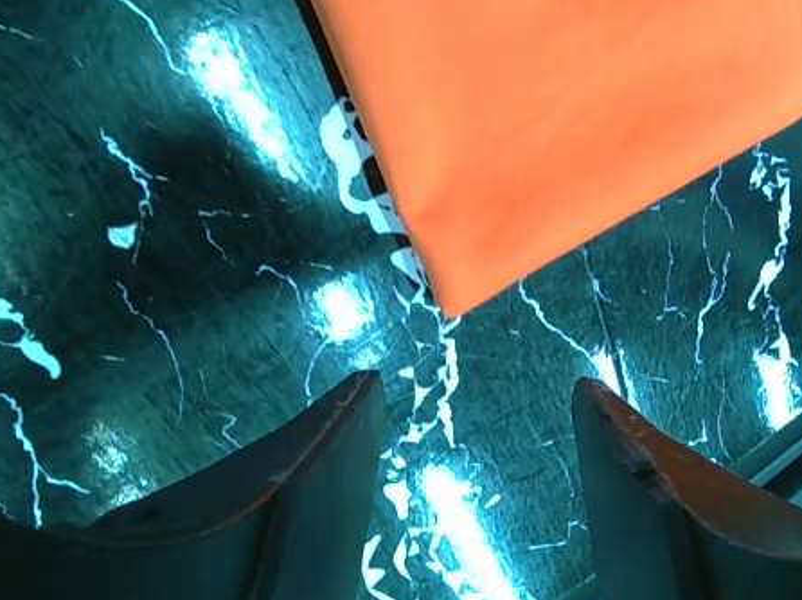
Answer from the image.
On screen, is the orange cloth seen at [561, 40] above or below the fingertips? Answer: above
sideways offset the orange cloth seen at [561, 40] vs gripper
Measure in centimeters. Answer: 2.1 cm right
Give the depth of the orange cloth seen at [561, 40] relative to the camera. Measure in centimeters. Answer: roughly 18.1 cm
